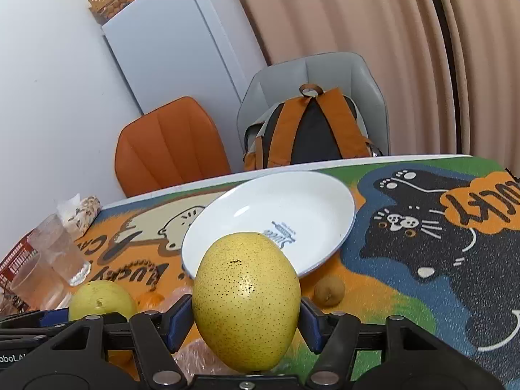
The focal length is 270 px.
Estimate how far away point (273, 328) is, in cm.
11.2
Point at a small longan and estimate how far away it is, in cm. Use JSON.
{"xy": [329, 289], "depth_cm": 21.9}
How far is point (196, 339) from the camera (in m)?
0.225
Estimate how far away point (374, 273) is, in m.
0.238
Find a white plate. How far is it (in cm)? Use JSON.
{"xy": [306, 211], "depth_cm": 33.4}
